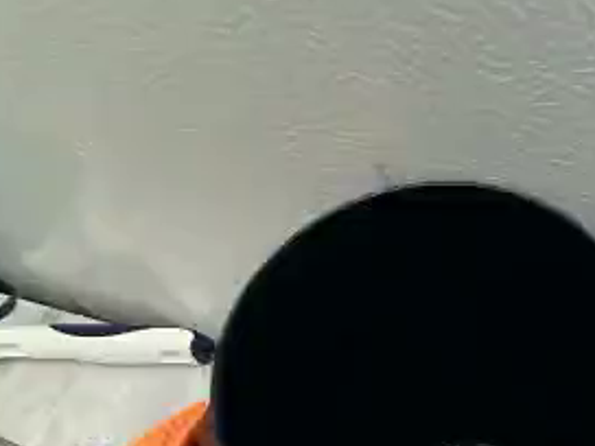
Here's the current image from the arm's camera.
How far away does the white brush located at [22, 350] sit from the point where this was shot? A rough figure will do. Use a full sentence.

In this image, the depth of the white brush located at [22, 350] is roughly 365 mm.

Between the spot at [162, 407] and the spot at [132, 92], what's closest to the camera? Use a full sentence.

The nearer to the camera, of the spot at [162, 407] and the spot at [132, 92], is the spot at [132, 92].

What's the depth of the spot at [171, 379] in this frame? A rough figure will do. Use a full sentence.

The distance between the camera and the spot at [171, 379] comes out to 327 mm.

Of the spot at [191, 331] and the spot at [379, 171], which has the smaller depth? Use a full sentence.

Of the spot at [191, 331] and the spot at [379, 171], the one in front from the camera's view is the spot at [379, 171].

Pick the nearer of the spot at [272, 272] and the spot at [82, 405]. Use a full sentence.

When the spot at [272, 272] and the spot at [82, 405] are compared by distance to the camera, the closer is the spot at [272, 272].

Measure how far the spot at [171, 379] and the white brush located at [22, 350] are from each other. A rough figure will do. Use a full sentence.

The distance of the spot at [171, 379] from the white brush located at [22, 350] is about 107 mm.

